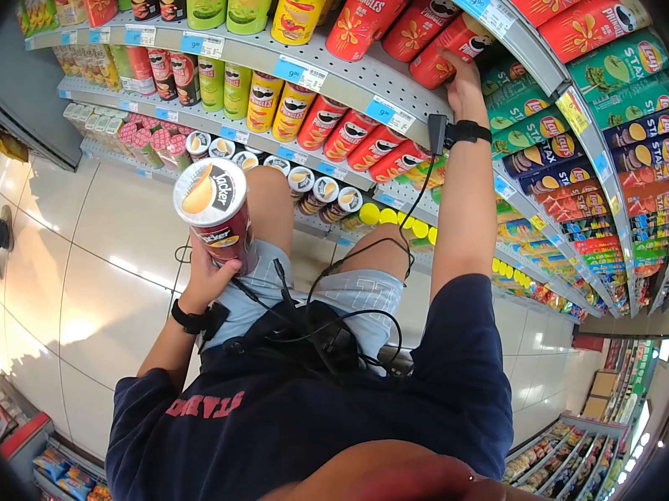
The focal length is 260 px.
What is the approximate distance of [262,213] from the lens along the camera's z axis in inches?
18.47

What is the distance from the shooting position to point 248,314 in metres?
0.436

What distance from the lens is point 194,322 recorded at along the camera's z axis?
14.17 inches

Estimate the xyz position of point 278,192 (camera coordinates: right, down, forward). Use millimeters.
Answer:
(-113, -116, 498)

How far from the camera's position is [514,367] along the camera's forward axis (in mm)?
1712

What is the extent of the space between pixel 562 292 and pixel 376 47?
188.9 cm

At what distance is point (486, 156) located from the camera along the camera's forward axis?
31.1 centimetres

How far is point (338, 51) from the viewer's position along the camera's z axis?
0.309 metres

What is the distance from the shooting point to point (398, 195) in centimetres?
71.5

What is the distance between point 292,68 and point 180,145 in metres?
0.502

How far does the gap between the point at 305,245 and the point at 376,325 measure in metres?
0.570

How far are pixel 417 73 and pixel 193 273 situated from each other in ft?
1.678

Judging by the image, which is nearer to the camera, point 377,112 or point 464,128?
point 464,128

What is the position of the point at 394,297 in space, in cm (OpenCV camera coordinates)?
(13.7, 10.8, 57.0)

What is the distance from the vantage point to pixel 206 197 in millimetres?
229

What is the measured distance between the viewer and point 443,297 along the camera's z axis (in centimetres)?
30.3

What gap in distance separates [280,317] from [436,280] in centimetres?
25.8

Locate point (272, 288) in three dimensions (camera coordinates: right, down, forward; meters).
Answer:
(-0.114, 0.070, 0.460)

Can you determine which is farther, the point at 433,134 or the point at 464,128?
the point at 433,134

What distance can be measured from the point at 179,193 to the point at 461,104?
409mm
